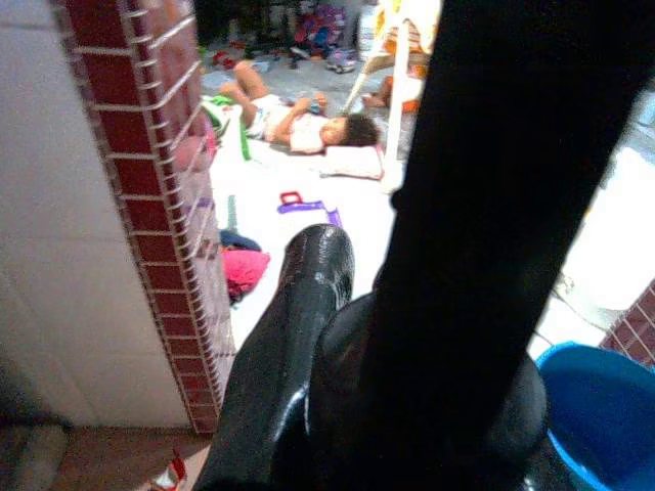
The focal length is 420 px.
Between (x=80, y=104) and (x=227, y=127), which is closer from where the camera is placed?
(x=80, y=104)

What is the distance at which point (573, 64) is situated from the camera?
0.123 feet

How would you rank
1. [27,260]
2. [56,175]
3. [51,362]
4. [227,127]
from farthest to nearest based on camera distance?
[227,127], [51,362], [27,260], [56,175]

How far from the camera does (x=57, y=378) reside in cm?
71.4

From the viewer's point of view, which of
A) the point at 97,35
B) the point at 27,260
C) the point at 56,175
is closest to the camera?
the point at 97,35

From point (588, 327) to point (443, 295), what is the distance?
1.25 meters

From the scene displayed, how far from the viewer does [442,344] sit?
2.01 inches

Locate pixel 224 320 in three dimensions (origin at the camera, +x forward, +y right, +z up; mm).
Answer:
(787, -196, -144)

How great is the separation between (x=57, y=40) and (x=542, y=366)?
817 mm

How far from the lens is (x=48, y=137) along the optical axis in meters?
0.44

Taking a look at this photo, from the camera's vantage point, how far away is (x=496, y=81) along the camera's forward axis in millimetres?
39

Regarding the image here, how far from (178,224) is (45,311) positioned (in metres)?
0.28

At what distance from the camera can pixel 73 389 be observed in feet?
2.41

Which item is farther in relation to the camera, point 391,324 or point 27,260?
point 27,260

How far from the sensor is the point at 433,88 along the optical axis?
0.04m

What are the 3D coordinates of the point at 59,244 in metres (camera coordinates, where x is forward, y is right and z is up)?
(0.526, -0.339, -0.001)

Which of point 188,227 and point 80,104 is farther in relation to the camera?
point 188,227

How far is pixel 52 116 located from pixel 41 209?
0.13 m

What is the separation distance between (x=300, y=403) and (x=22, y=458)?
91.9 cm

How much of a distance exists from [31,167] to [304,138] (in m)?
1.25

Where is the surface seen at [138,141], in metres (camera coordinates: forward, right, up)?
(0.432, -0.197, 0.106)

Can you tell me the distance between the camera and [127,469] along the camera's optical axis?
0.78 m

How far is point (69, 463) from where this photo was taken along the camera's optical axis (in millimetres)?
777
